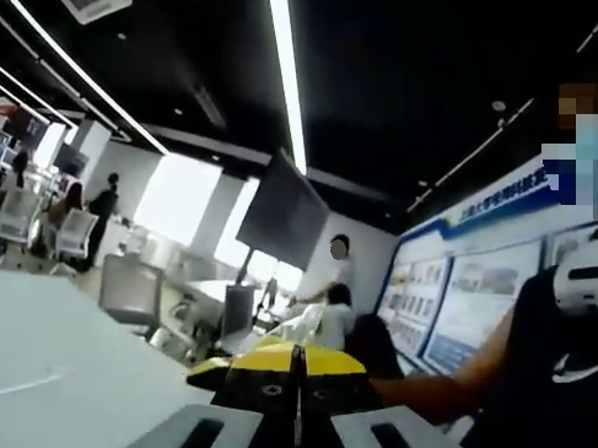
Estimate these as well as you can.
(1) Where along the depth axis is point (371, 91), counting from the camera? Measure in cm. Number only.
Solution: 208.4
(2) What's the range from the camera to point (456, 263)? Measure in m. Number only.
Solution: 2.137
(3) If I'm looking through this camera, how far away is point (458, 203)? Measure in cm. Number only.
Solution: 256.8
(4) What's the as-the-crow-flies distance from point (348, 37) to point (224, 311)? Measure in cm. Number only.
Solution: 196.5
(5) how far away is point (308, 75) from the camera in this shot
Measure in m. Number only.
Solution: 2.151
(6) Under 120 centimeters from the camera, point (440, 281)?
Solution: nope
